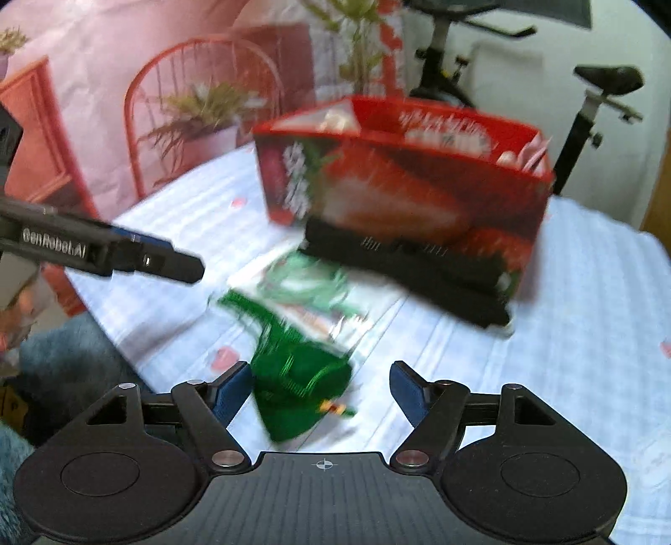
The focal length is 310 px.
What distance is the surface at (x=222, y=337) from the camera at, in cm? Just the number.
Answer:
26
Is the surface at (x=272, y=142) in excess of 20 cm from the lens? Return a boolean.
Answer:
True
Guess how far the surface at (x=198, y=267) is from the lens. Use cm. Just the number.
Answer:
24
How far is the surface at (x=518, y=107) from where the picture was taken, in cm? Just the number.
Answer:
91
